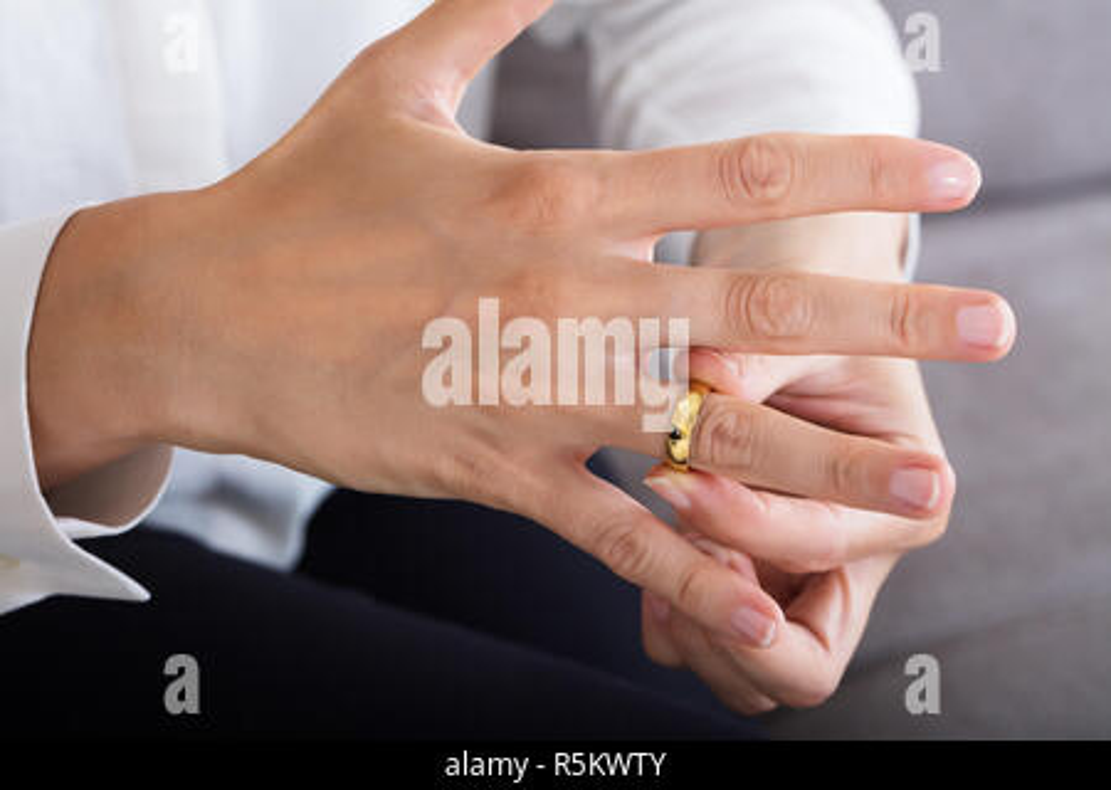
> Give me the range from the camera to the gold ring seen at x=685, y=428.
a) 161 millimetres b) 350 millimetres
b) 350 millimetres
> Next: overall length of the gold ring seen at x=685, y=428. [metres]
0.020 metres
